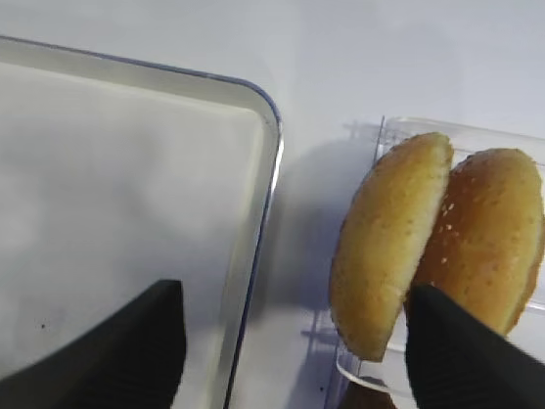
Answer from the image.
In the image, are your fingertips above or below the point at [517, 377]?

above

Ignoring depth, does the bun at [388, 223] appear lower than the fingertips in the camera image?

no

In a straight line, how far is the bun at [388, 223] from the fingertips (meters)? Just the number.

0.050

